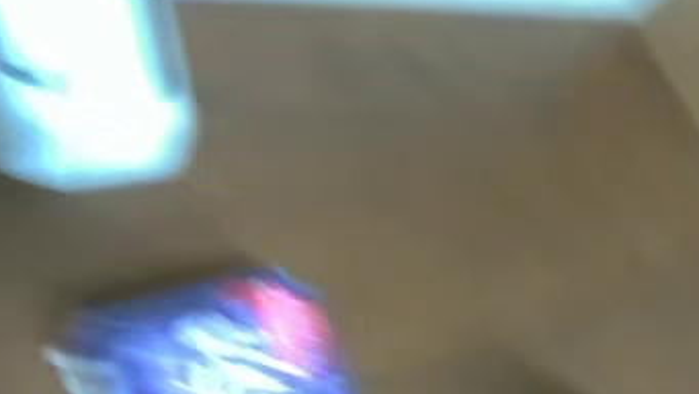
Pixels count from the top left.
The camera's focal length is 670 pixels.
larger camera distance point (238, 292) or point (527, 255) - Point (527, 255).
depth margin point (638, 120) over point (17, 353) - 43.2 cm.
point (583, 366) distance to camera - 55.2 cm.
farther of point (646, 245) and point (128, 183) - Point (646, 245).
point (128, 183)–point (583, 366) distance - 39.0 cm.
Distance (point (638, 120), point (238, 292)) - 60.8 cm.
